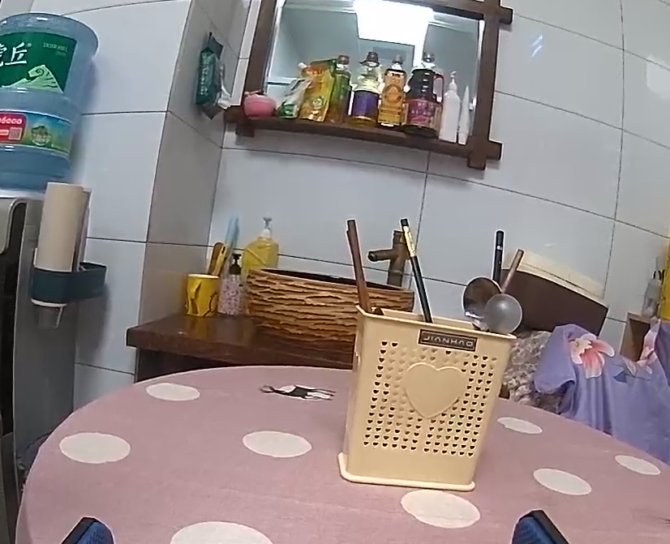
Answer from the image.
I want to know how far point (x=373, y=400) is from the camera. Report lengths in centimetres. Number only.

42.3

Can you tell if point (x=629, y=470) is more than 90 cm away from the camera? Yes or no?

no

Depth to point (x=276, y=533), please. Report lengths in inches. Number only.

12.5

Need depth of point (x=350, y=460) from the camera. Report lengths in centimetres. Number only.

42.9

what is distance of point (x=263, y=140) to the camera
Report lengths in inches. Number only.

56.1

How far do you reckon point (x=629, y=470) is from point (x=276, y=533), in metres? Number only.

0.491

